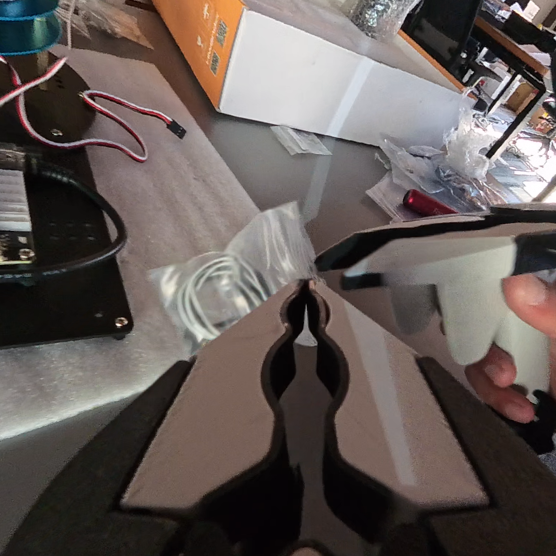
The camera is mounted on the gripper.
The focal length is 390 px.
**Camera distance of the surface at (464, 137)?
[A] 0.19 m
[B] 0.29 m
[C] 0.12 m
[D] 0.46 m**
D

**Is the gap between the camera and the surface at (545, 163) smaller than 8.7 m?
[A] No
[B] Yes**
B

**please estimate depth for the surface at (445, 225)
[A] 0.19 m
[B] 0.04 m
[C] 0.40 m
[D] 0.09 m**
A

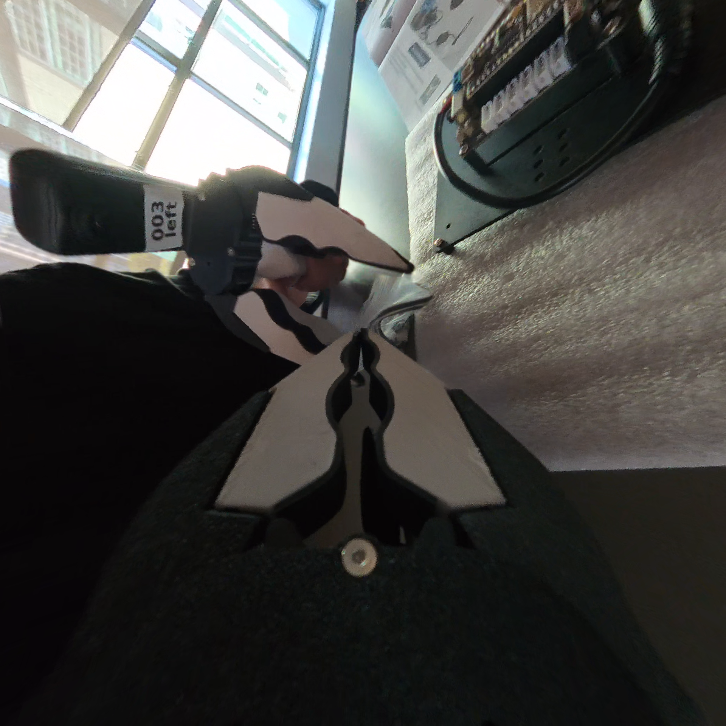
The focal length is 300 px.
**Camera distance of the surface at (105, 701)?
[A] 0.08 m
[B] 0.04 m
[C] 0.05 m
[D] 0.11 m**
B

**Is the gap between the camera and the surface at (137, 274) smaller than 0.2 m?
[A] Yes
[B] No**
B

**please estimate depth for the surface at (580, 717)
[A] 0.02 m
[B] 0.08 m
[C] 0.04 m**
C

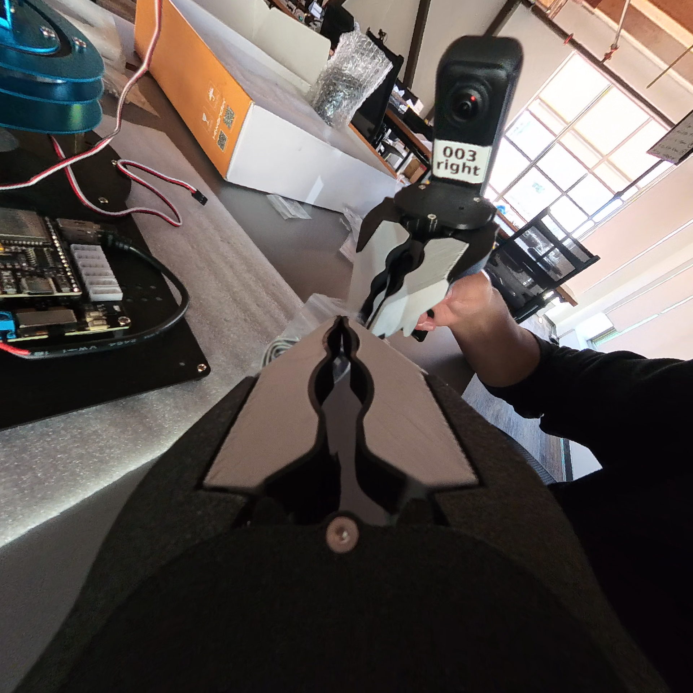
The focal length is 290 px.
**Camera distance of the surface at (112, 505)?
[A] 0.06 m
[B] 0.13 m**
B

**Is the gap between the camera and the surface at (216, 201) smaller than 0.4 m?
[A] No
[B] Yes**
B

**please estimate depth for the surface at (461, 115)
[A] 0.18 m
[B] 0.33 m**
A

